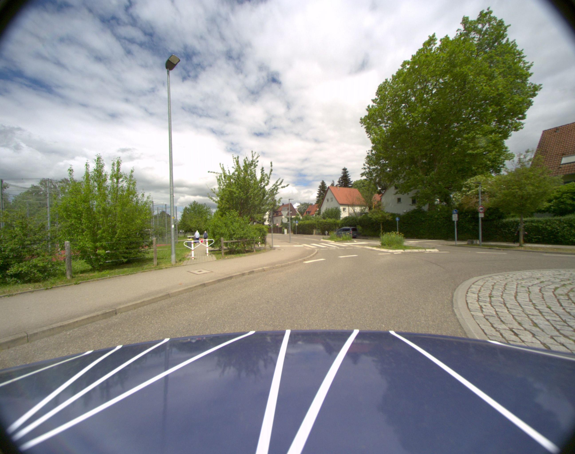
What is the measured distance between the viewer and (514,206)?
50.9 ft

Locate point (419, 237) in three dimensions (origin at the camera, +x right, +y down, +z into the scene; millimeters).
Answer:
(16164, 1079, 24980)

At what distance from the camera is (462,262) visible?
9.21 metres

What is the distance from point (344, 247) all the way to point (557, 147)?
23.9 m

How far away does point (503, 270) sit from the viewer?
294 inches

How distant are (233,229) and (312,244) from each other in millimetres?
11853

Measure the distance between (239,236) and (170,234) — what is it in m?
4.20

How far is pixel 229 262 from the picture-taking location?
31.5ft

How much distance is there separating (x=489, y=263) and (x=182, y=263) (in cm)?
1394

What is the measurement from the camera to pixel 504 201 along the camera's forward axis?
583 inches

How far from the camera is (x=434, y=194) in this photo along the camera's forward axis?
956 inches

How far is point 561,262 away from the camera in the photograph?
948cm

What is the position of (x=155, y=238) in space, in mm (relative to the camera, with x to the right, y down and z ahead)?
(-6195, 413, 9374)

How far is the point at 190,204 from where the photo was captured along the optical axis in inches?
2992

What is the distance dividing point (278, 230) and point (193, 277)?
56.0 meters

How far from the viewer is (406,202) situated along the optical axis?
3468 centimetres

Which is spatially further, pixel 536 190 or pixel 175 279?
pixel 536 190

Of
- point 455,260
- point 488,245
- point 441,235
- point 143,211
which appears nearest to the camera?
point 143,211

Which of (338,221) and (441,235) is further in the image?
(338,221)

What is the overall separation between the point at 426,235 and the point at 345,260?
1906 centimetres

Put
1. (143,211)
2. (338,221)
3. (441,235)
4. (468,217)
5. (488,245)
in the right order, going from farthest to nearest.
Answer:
(338,221), (441,235), (468,217), (488,245), (143,211)

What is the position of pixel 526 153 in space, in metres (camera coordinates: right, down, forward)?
(16.70, -5.32, 14.18)

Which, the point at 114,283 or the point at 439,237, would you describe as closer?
the point at 114,283
